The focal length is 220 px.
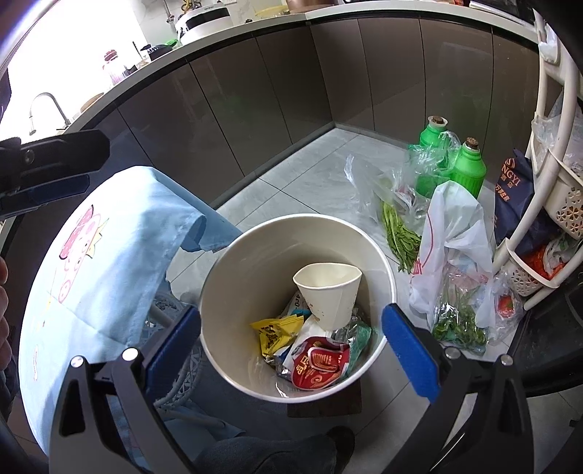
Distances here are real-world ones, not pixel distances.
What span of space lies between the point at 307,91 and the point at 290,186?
58.0 centimetres

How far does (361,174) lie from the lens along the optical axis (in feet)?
2.26

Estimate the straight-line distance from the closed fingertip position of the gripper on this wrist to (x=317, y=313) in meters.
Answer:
0.17

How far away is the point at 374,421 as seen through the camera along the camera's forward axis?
1.444 ft

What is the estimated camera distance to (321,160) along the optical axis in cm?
112.8

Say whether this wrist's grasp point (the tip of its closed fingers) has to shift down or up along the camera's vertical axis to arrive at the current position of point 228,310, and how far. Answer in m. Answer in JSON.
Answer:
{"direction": "down", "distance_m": 0.049}

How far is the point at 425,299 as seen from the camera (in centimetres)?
55.1

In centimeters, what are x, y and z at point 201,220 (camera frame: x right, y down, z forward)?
(-11.2, -2.7, 25.8)

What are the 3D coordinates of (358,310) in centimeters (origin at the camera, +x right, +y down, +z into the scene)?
(9.7, 10.1, 31.1)

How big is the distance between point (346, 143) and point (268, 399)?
1.29 meters

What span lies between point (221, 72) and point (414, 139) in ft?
3.19

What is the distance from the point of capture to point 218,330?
23.3 centimetres

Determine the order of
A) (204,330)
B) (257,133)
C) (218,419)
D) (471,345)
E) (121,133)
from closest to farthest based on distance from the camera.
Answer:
1. (204,330)
2. (471,345)
3. (218,419)
4. (121,133)
5. (257,133)

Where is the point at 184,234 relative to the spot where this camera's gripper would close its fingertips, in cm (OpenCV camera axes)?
(-11.1, -4.5, 7.9)

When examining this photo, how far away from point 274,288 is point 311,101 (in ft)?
3.85

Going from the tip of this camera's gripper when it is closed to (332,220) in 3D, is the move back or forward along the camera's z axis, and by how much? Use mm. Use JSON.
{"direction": "forward", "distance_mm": 107}

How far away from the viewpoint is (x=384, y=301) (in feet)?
0.67

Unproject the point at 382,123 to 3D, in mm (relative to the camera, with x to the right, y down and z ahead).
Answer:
(482, -640, 1019)

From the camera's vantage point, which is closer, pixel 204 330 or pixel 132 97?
pixel 204 330

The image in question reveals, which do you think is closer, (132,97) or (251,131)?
(132,97)

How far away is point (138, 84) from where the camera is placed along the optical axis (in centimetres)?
53.9

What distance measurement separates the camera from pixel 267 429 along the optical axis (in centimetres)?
52.6

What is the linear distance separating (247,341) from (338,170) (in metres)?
0.94

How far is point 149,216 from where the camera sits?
19.0cm

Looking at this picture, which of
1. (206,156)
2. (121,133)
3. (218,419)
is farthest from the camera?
(206,156)

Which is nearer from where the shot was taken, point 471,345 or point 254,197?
point 471,345

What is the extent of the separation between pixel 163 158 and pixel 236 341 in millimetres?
855
